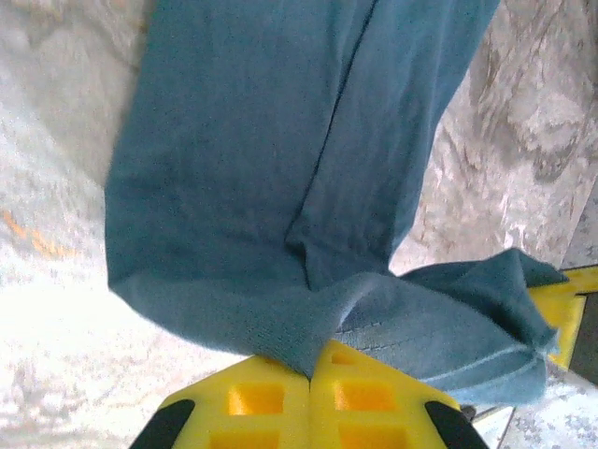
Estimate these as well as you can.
- front-most of the surface at (577, 167), the surface at (76, 287): the surface at (76, 287)
- front-most of the surface at (444, 226), the surface at (395, 23): the surface at (395, 23)
- front-most of the surface at (548, 123), the surface at (44, 168): the surface at (44, 168)
- the surface at (452, 147) distance to camera: 32.2 centimeters
- true distance the surface at (76, 287) to the surface at (577, 167): 61.3 centimeters
